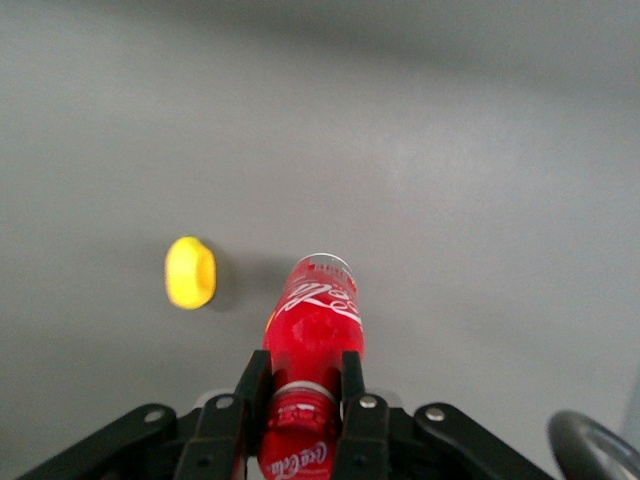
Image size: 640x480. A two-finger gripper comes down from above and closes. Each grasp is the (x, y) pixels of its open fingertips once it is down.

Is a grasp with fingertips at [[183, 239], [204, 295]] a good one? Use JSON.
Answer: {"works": false, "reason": "too_narrow"}

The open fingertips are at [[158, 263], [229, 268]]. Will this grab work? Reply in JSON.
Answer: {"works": true}

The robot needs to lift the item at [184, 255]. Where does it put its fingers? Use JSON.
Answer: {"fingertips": [[163, 265], [225, 272]]}

